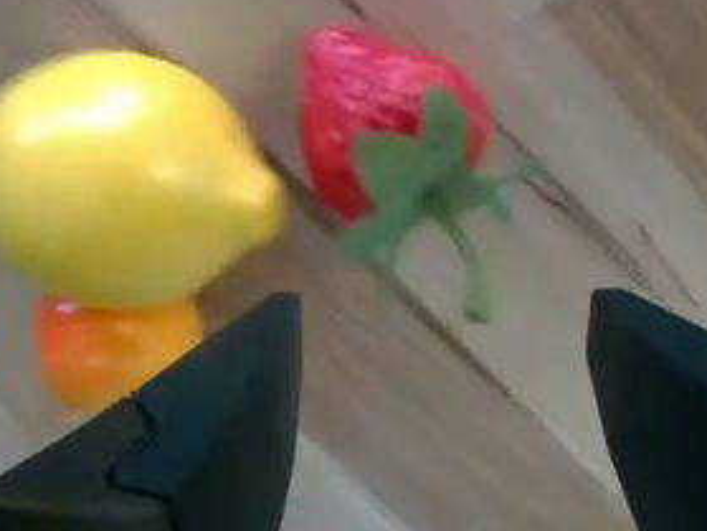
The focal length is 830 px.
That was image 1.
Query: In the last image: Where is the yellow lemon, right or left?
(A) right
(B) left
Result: B
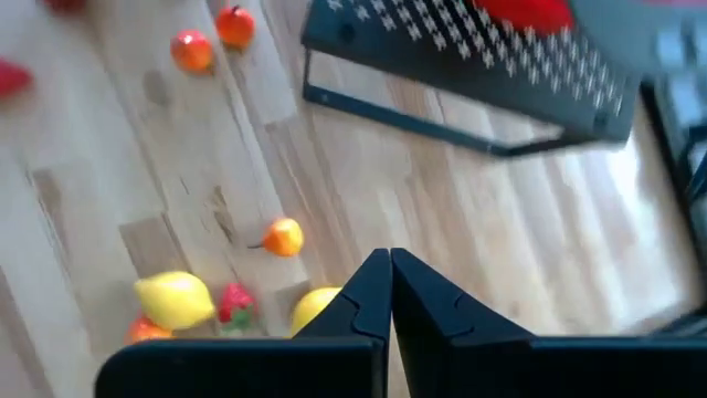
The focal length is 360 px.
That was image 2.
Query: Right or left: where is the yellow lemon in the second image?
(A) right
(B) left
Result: B
